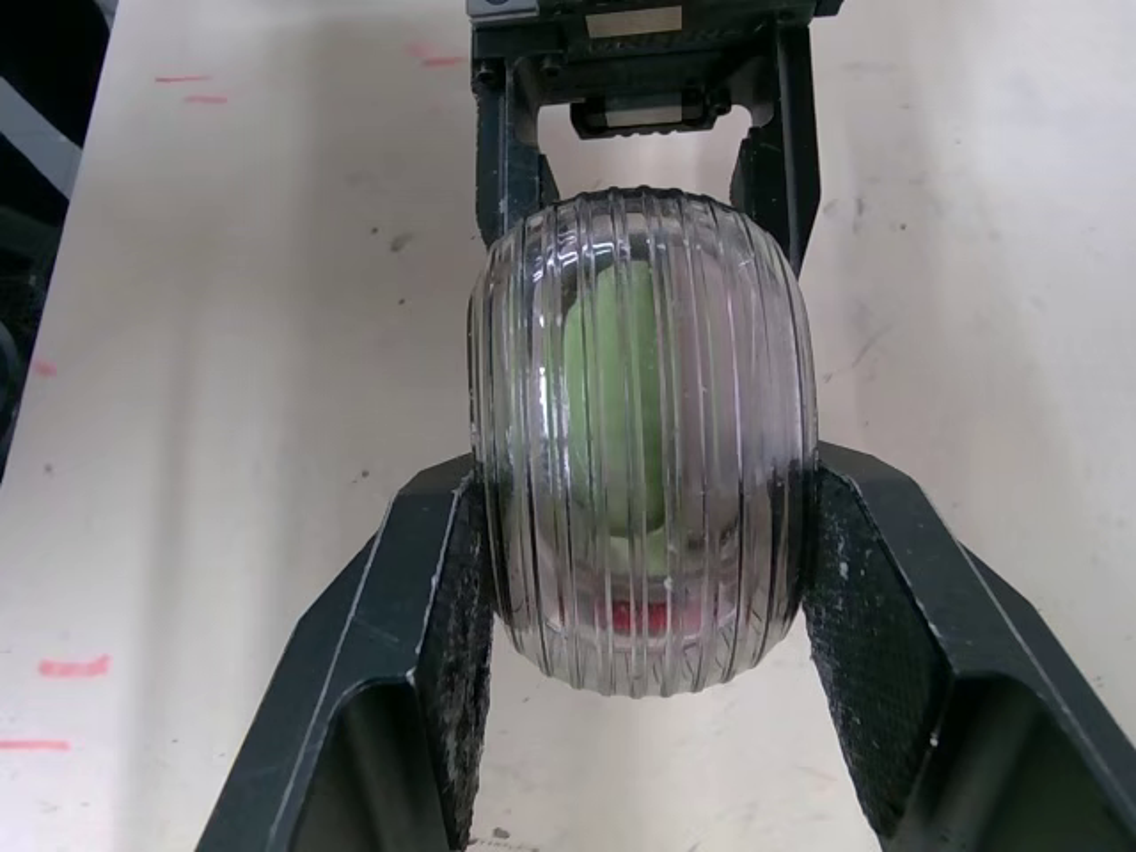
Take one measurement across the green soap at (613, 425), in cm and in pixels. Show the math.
Actual size ~ 3.2 cm
Edge pixels: (608, 268), (618, 535)
Size in the image = sqrt((618 - 608)**2 + (535 - 268)**2) = 267 px
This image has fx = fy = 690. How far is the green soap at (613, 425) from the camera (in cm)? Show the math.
Depth = focal length * actual size / size in the image = 690 * 3.2 / 267 = 8.3 cm
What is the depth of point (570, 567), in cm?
8.4
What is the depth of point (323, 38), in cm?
26.1
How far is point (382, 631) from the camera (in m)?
0.063
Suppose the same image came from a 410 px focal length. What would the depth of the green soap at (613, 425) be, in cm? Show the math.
Depth = focal length * actual size / size in the image = 410 * 3.2 / 267 = 4.9 cm
